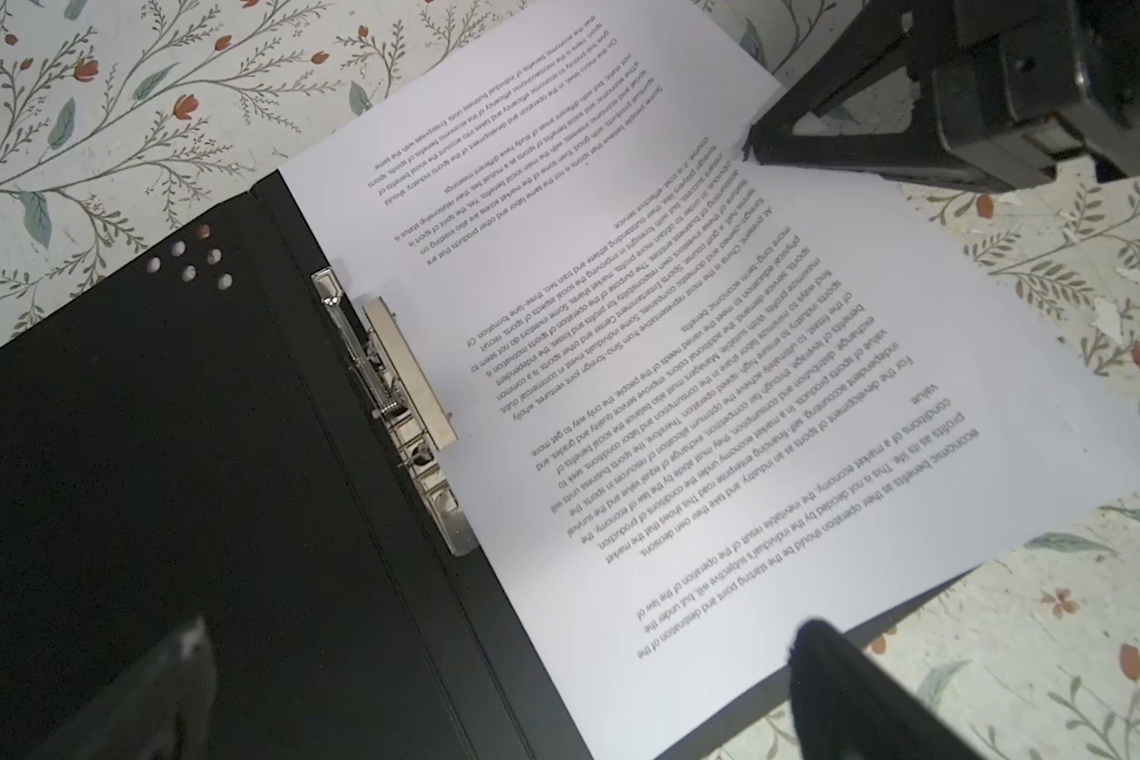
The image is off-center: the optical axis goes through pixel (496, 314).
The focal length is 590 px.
(1) Determine the vector, in inches, from the camera's origin to the metal clip, with components along x right, y down, z forward.
Solution: -1.6, 1.5, 10.4
